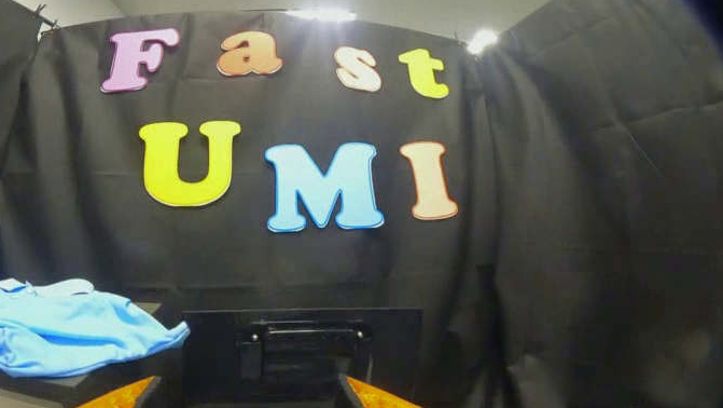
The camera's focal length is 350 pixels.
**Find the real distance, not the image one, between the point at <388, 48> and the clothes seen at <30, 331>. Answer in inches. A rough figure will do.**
59 in

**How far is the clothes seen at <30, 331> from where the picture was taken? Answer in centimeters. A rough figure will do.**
18 cm

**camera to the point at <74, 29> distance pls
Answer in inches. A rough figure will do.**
35 in

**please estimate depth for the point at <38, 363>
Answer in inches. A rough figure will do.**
6 in

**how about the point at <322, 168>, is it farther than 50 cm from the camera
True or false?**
true

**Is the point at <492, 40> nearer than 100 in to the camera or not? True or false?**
true

